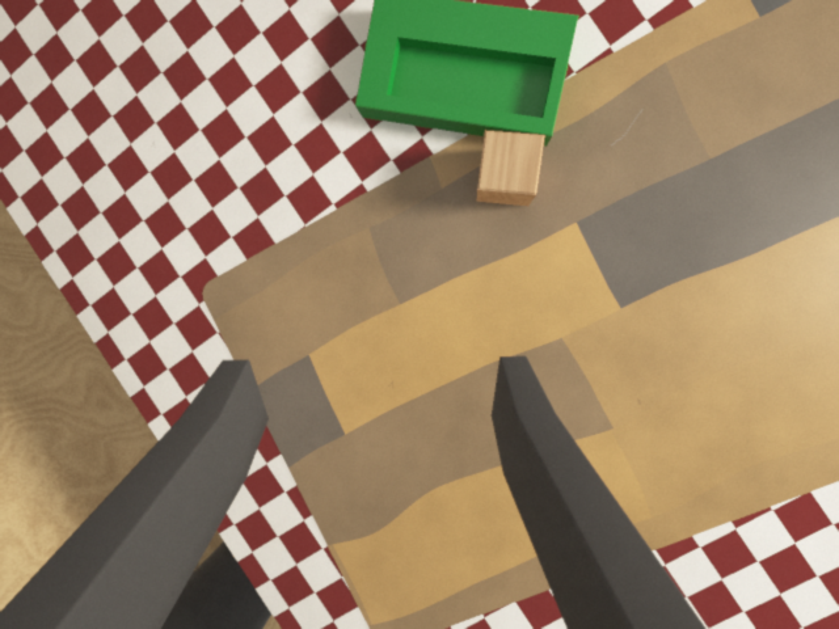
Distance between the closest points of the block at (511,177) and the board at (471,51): 4 mm
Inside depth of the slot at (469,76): 8 mm
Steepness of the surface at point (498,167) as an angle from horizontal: 0 degrees
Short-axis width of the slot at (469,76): 28 mm
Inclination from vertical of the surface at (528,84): 90 degrees
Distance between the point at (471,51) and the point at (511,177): 70 mm
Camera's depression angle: 82 degrees
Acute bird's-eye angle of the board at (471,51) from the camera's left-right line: 11 degrees
